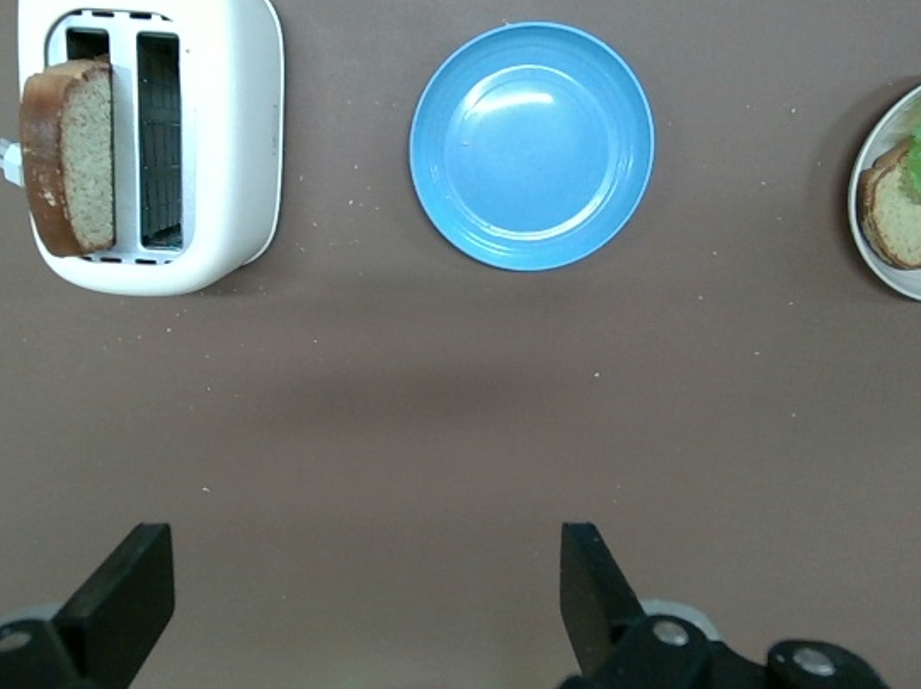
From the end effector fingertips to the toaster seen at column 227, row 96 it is 12 in.
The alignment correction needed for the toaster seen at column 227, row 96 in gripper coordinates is 4 in to the left and 6 in up.
